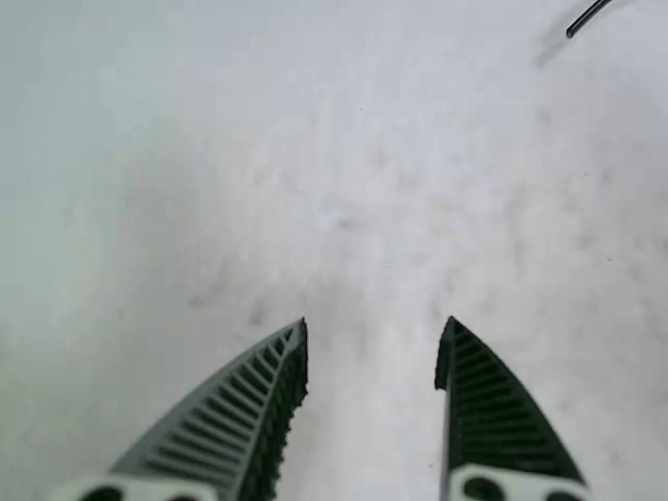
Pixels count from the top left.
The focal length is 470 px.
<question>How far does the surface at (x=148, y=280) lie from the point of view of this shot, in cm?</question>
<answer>18.3cm, roughly.</answer>
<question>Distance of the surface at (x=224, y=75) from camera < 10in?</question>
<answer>Yes.</answer>
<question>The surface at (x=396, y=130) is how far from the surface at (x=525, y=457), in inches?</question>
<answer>Somewhere around 5.1in.</answer>
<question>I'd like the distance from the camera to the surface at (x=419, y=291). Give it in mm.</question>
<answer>Roughly 166mm.</answer>
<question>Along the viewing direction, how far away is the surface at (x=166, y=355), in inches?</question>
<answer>That's 6.8in.</answer>
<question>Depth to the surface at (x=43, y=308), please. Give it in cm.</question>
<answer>18.6cm or so.</answer>
